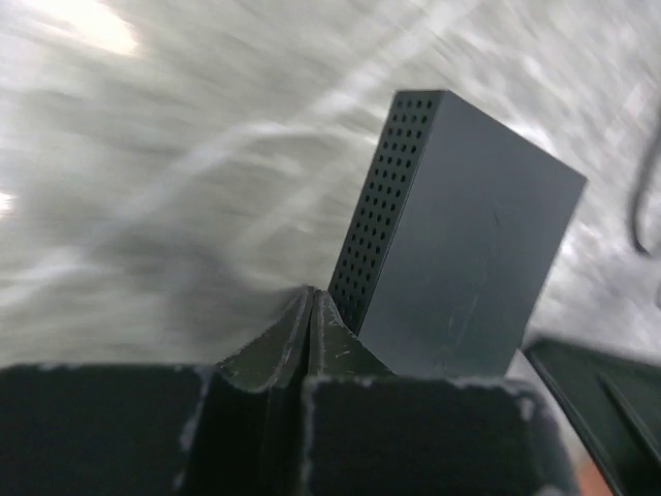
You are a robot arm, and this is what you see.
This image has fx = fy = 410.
> Which is more close to camera, point [116, 76] or point [531, 260]?
point [116, 76]
> Work out how far point [255, 114] is from the camera's viewpoint. In m, please.
0.123 m
> Which of point [153, 104] and point [312, 208] is at the greater distance from the camera?
point [312, 208]
> depth from camera for point [72, 416]
In m, please.
0.032 m
> How far away does point [343, 382] sit from the point where this was shot (m)?
0.033 m
> If I drew a straight line from point [153, 104] to point [72, 416], how long would it be (m)?
0.098 m
